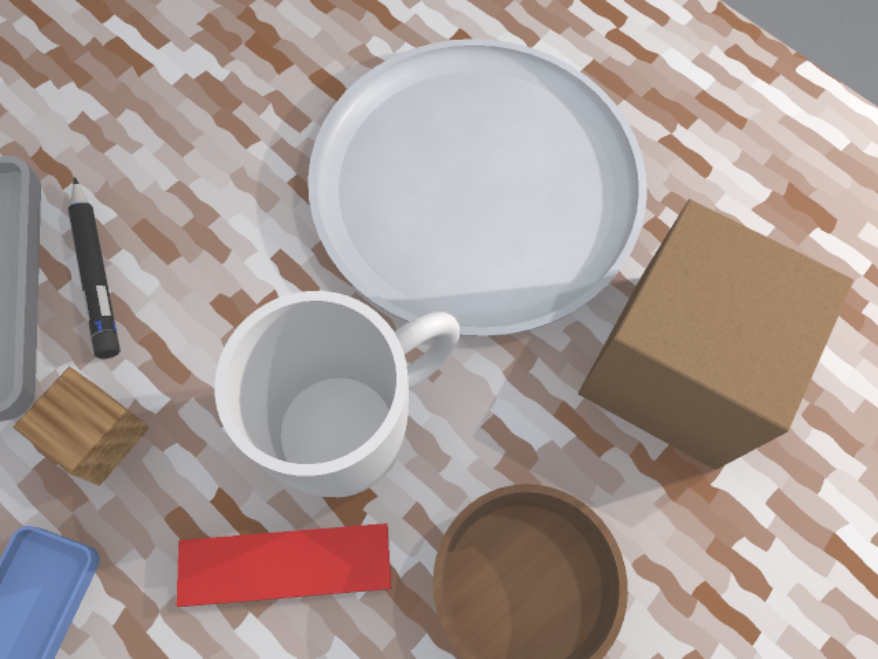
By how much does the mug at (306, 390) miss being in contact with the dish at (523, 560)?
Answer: 37 mm.
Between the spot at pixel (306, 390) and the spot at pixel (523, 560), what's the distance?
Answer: 131 mm.
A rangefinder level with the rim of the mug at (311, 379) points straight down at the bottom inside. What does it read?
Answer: 88 mm.
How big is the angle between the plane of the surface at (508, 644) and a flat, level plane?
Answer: 0°.
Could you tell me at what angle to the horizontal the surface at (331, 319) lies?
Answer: 89°.
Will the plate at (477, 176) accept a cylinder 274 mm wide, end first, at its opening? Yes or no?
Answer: No.
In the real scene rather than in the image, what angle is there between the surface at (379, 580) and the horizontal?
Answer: 0°.
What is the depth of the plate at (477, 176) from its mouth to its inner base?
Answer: 10 mm.
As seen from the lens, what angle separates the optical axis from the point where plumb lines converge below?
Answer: 20°.
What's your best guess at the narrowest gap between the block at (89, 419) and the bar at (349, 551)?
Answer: 49 mm.
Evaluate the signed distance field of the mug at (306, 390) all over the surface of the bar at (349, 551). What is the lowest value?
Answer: 13 mm.
